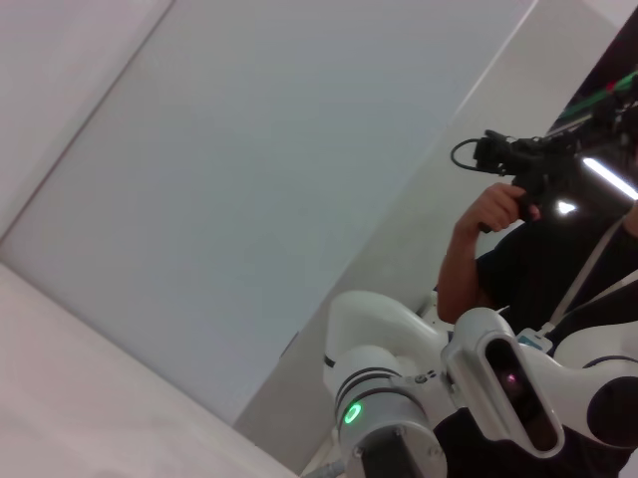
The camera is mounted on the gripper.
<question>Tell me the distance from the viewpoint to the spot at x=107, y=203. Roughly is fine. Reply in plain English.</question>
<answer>In this image, the depth of the spot at x=107, y=203 is roughly 31 inches.</answer>
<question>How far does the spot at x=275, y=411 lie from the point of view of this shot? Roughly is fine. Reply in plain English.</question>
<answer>Relative to the camera, the spot at x=275, y=411 sits at a depth of 58 inches.</answer>
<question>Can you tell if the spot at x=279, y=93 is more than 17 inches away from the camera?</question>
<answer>Yes</answer>
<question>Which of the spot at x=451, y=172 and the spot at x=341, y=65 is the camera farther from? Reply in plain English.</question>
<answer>Of the spot at x=451, y=172 and the spot at x=341, y=65, the camera is farther from the spot at x=451, y=172.</answer>
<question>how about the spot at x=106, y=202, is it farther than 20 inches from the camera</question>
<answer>Yes</answer>
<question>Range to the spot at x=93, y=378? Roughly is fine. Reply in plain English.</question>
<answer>Seen from the camera, the spot at x=93, y=378 lies at a depth of 27 inches.</answer>
